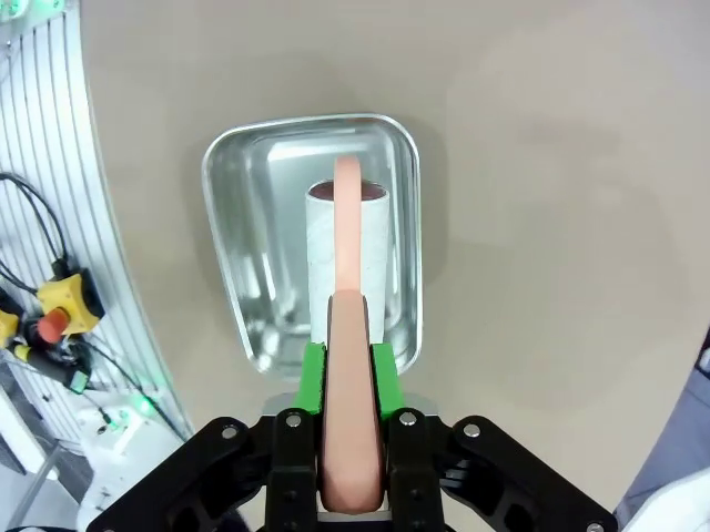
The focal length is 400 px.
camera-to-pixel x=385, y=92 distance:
0.255 m
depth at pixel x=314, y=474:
0.086 m
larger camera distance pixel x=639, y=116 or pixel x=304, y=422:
pixel x=639, y=116
